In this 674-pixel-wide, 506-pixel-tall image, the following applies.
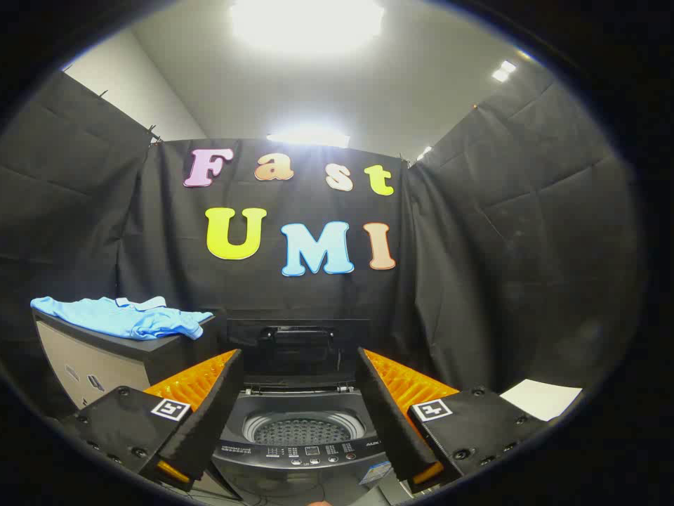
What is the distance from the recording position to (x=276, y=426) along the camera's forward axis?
1.311 ft

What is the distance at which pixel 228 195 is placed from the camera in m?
1.151

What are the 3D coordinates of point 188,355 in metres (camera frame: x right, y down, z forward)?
(-0.256, 0.207, 0.304)

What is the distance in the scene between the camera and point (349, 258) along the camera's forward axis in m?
1.181

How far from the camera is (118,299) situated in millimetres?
400

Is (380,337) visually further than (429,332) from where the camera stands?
Yes

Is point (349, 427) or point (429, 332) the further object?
point (429, 332)

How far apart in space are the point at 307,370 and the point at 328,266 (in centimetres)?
67.5

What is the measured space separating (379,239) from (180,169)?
50.95 inches

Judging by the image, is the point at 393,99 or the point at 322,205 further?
the point at 393,99

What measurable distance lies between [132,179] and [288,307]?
1235 mm

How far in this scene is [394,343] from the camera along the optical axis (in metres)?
1.149

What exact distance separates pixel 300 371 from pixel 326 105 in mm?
2665

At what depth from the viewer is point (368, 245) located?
124.6 cm

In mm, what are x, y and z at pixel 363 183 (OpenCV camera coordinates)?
(177, -503, 1400)

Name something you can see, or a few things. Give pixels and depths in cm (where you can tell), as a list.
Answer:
- top-loading washing machine (300, 450)
- white sheet (541, 398)
- dark cabinet (111, 355)
- light blue garment (128, 318): 26.8 cm

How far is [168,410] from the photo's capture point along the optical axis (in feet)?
0.157

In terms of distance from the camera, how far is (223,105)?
5.696 ft
